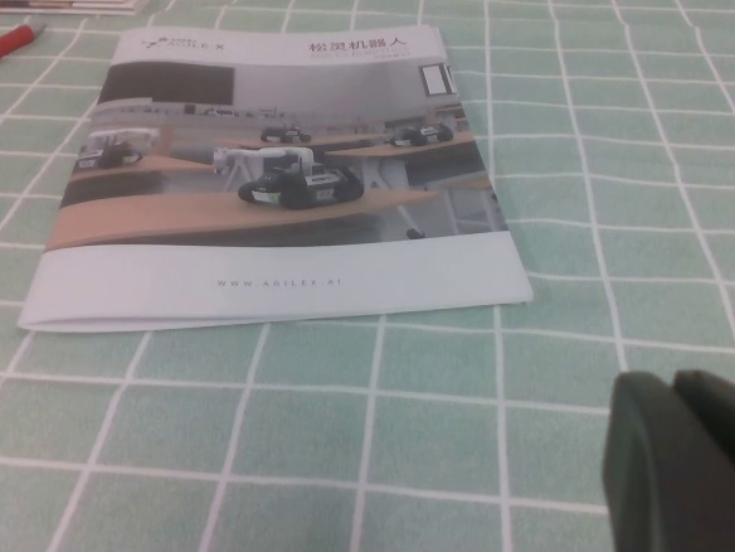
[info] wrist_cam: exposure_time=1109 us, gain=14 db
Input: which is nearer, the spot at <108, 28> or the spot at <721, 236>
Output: the spot at <721, 236>
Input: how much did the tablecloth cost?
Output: i can't tell what it cost from a photo.
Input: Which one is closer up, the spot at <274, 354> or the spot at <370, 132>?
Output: the spot at <274, 354>
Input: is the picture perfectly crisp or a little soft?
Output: it's a little soft, and the small print is hard to read.
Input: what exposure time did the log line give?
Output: the log gives an exposure time of 1109 us.
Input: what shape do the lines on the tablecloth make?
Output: a grid of squares
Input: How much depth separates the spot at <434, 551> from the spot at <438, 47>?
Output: 0.269 metres
